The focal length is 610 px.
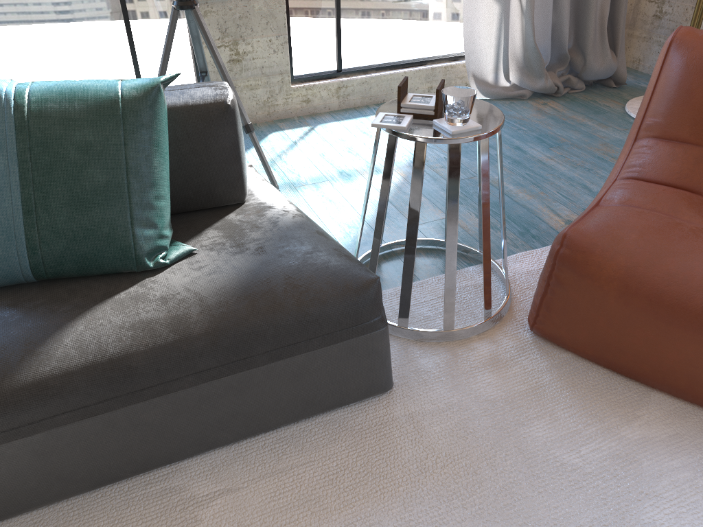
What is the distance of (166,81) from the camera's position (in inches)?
58.4

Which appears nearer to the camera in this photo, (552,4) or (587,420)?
(587,420)

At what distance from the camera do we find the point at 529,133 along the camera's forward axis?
3179 millimetres

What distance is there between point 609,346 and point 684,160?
2.13ft

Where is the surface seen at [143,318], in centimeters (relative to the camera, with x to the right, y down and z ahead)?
(-46, 12, 134)

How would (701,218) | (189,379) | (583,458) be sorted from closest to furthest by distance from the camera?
(189,379) < (583,458) < (701,218)

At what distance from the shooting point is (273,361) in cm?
143

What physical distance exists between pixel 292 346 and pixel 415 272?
81cm

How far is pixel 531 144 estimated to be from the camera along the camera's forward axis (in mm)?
3057

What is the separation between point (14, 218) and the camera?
1.35m

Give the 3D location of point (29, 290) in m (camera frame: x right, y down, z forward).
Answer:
(-0.74, 0.06, 1.40)

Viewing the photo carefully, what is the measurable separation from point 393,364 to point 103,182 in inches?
35.7

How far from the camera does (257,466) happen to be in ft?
4.76

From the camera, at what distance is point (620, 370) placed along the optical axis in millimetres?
1673

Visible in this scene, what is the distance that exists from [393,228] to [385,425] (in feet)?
3.28

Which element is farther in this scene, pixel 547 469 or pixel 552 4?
pixel 552 4

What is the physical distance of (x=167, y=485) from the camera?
55.6 inches

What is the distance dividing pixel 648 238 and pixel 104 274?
4.55ft

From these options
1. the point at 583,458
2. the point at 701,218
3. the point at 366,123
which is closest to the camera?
the point at 583,458

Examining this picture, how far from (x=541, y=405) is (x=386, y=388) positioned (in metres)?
0.41

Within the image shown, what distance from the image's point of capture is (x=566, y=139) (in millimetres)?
3103

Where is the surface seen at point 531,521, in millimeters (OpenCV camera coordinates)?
(389, 560, 1320)

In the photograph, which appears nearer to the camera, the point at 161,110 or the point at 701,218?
the point at 161,110
